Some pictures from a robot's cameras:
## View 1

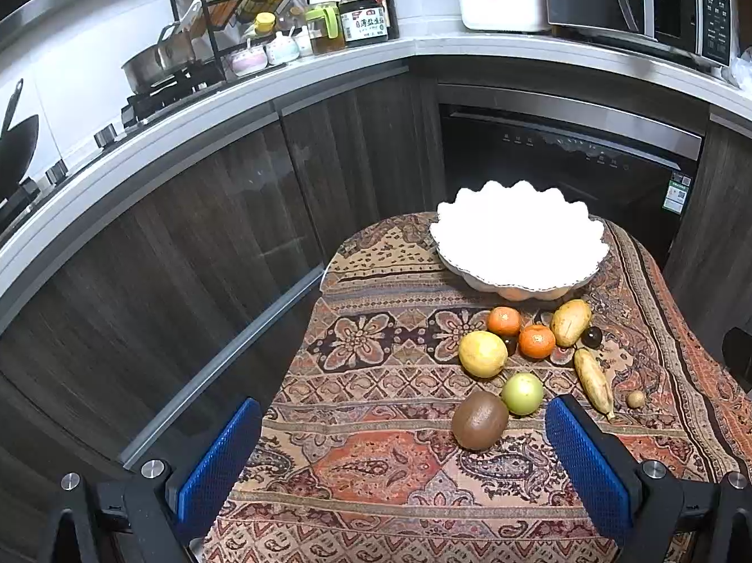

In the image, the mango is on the right.
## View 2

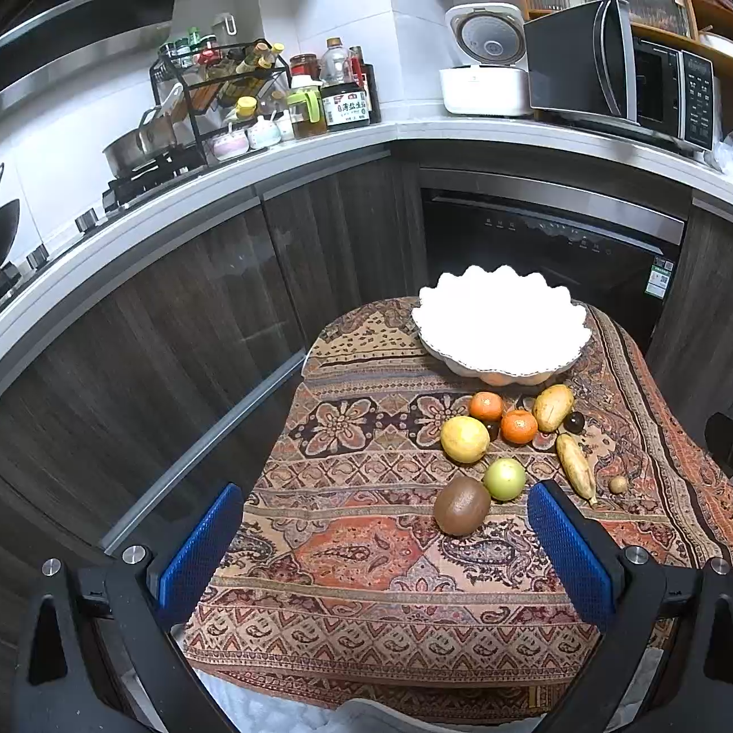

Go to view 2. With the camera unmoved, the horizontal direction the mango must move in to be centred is left.
